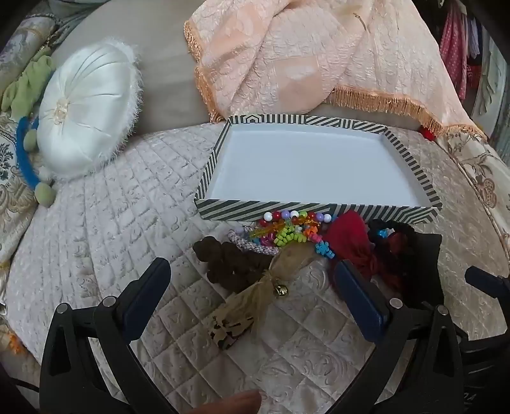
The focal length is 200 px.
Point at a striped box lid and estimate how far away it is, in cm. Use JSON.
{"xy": [223, 159], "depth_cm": 31.1}
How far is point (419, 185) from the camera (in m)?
0.230
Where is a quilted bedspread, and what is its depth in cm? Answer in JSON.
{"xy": [96, 255], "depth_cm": 20.6}
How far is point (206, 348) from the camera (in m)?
0.136
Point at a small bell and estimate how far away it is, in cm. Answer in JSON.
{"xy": [282, 290], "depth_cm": 16.3}
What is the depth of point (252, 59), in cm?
32.5
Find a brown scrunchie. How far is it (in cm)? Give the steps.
Location: (223, 261)
Edge pixels: (221, 286), (235, 244)
Apparent span = √((235 − 221)² + (286 − 244)²) = 44 px
Real span ≈ 4.1 cm
Depth = focal length × real span / apparent span = 200 × 4.1 / 44 = 18.6 cm
